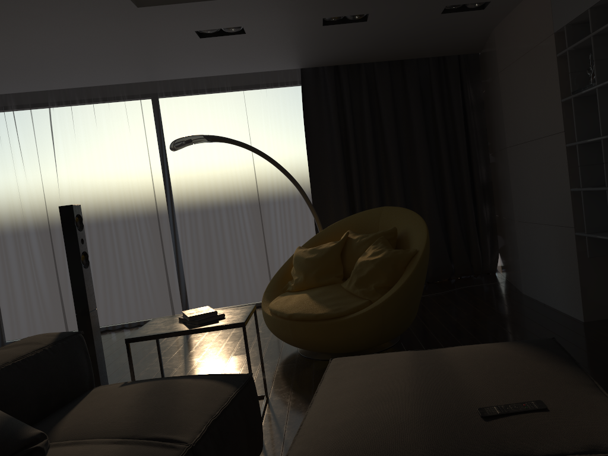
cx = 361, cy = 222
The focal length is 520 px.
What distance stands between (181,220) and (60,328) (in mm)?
1692

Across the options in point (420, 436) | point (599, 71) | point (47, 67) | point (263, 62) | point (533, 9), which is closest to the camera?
point (420, 436)

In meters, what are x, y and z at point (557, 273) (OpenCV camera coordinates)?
(1.56, 0.40, 4.17)

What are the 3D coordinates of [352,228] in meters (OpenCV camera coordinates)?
(-0.08, 0.05, 4.52)

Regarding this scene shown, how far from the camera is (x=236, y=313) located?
291cm

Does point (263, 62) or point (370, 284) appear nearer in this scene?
point (370, 284)

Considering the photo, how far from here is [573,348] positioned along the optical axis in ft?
10.8

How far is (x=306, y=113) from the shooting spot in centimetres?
558

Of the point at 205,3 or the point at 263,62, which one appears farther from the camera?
the point at 263,62

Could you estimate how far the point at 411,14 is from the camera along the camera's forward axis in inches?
164

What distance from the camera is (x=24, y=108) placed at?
542 centimetres

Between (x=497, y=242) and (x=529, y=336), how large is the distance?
251 centimetres

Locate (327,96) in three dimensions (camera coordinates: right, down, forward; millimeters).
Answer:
(-363, -1354, 5597)

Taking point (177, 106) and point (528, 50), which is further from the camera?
point (177, 106)

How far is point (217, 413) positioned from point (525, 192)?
3441 millimetres

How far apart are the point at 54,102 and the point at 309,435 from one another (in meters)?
5.23

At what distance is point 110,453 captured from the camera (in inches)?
63.9

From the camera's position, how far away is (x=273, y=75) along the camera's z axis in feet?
19.3

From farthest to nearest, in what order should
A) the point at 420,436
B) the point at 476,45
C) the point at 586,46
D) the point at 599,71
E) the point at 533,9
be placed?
the point at 476,45, the point at 533,9, the point at 586,46, the point at 599,71, the point at 420,436

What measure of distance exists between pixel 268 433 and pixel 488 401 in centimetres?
139

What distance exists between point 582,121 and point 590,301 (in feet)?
4.29

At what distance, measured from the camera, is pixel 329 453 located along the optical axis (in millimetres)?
1524

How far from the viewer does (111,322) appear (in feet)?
18.5
